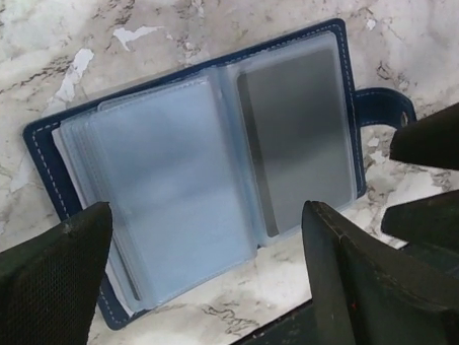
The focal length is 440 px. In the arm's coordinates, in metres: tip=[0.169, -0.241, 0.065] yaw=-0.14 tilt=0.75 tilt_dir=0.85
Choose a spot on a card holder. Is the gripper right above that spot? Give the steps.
Card holder: at (207, 149)
Spot straight below the gripper: (162, 175)
Offset right in the image: about 0.021 m
Offset up in the image: about 0.009 m
Image right, in the arm's axes = (cos(yaw), sin(yaw)) = (cos(-0.14), sin(-0.14)) = (0.990, -0.140)
Image up, in the arm's axes = (-sin(yaw), cos(yaw)) = (0.140, 0.990)
Move = offset right * image right + offset up * image up = 0.021 * (0.990, -0.140) + 0.009 * (0.140, 0.990) = (0.022, 0.006) m
Target = tip + move = (0.169, -0.241) + (0.022, 0.006) = (0.191, -0.235) m
Length of the move = sqrt(0.022^2 + 0.006^2) = 0.023 m
Lined up (within 0.02 m)? 0.023 >= 0.02, so no
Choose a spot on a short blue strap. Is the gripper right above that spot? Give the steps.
Short blue strap: at (383, 107)
Spot straight below the gripper: (162, 175)
Offset right in the image: about 0.121 m
Offset up in the image: about 0.021 m
Image right, in the arm's axes = (cos(yaw), sin(yaw)) = (cos(-0.14), sin(-0.14)) = (0.990, -0.140)
Image up, in the arm's axes = (-sin(yaw), cos(yaw)) = (0.140, 0.990)
Move = offset right * image right + offset up * image up = 0.121 * (0.990, -0.140) + 0.021 * (0.140, 0.990) = (0.123, 0.004) m
Target = tip + move = (0.169, -0.241) + (0.123, 0.004) = (0.292, -0.237) m
Length of the move = sqrt(0.123^2 + 0.004^2) = 0.123 m
Lined up (within 0.02 m)? 0.123 >= 0.02, so no
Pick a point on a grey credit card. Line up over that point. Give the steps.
Grey credit card: at (291, 88)
Spot straight below the gripper: (162, 175)
Offset right in the image: about 0.066 m
Offset up in the image: about 0.034 m
Image right, in the arm's axes = (cos(yaw), sin(yaw)) = (cos(-0.14), sin(-0.14)) = (0.990, -0.140)
Image up, in the arm's axes = (-sin(yaw), cos(yaw)) = (0.140, 0.990)
Move = offset right * image right + offset up * image up = 0.066 * (0.990, -0.140) + 0.034 * (0.140, 0.990) = (0.070, 0.024) m
Target = tip + move = (0.169, -0.241) + (0.070, 0.024) = (0.239, -0.217) m
Length of the move = sqrt(0.070^2 + 0.024^2) = 0.074 m
Lined up to begin with (within 0.02 m)? 0.074 >= 0.02, so no
